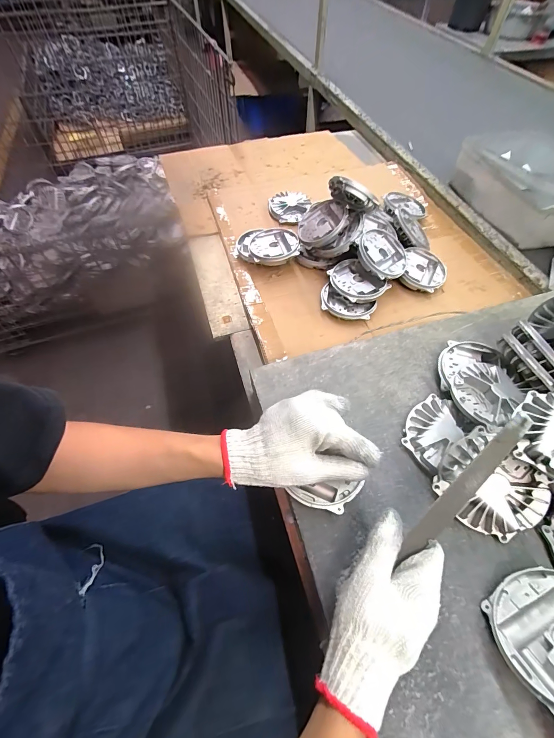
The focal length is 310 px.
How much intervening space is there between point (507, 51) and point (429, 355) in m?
2.036

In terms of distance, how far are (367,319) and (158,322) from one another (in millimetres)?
1176

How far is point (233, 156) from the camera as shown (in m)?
0.982

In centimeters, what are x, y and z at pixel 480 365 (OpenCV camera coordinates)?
(28.3, -0.5, 43.3)

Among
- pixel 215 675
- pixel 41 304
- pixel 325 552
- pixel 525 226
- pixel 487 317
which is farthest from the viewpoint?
pixel 41 304

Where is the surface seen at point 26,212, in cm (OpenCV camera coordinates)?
(-105.6, -66.2, 131.2)

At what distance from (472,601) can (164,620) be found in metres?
0.356

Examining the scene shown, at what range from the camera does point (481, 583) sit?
1.086 feet

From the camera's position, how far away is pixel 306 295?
2.093 ft

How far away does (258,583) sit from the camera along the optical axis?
433 millimetres

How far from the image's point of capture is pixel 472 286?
0.670 m

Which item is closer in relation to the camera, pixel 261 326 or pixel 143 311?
pixel 261 326

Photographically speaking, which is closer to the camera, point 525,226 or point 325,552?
point 325,552

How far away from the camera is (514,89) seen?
1422 millimetres

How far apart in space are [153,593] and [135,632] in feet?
0.160

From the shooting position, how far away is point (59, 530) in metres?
0.413

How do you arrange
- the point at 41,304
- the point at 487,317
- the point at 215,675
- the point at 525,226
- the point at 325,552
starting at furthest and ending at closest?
1. the point at 41,304
2. the point at 525,226
3. the point at 487,317
4. the point at 215,675
5. the point at 325,552

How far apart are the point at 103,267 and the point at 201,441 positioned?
127.7 cm

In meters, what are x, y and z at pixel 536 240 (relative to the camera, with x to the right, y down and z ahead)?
(0.588, -0.292, 0.707)

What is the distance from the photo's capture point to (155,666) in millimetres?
361

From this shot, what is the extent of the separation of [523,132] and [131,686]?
2.258m

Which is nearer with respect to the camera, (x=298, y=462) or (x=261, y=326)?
(x=298, y=462)

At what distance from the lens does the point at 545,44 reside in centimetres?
163.2
